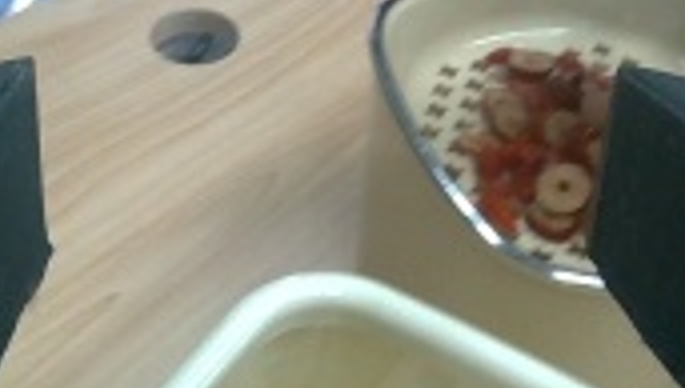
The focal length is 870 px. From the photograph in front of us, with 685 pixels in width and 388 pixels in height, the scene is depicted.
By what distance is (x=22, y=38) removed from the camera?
18.17 inches

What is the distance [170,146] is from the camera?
422 millimetres

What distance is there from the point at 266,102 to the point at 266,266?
0.104 meters

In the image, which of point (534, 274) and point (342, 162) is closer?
point (534, 274)

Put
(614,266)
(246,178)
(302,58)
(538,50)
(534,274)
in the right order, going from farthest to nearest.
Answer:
(302,58) → (246,178) → (538,50) → (534,274) → (614,266)

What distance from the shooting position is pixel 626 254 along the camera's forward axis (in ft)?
0.324

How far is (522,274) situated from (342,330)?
6.3 centimetres

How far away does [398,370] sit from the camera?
207 millimetres

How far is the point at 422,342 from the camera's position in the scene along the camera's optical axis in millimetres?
199

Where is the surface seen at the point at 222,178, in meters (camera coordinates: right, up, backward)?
(-0.058, 0.008, -0.412)

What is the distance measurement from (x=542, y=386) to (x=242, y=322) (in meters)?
0.064

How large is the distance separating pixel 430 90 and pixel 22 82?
0.232 m

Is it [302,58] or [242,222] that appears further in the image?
[302,58]

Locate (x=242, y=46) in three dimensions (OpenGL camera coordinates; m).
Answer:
(-0.056, 0.083, -0.476)

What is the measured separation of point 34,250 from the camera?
0.096 metres

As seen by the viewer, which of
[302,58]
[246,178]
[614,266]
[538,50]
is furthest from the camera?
[302,58]

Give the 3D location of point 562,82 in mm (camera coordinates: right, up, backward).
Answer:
(73, 39, -302)

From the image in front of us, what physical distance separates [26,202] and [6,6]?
1.416 meters

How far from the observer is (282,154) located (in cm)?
42.7

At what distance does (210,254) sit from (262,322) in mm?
193

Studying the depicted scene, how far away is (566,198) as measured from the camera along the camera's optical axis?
0.269 meters

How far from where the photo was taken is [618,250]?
0.100 meters

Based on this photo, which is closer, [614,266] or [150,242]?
[614,266]
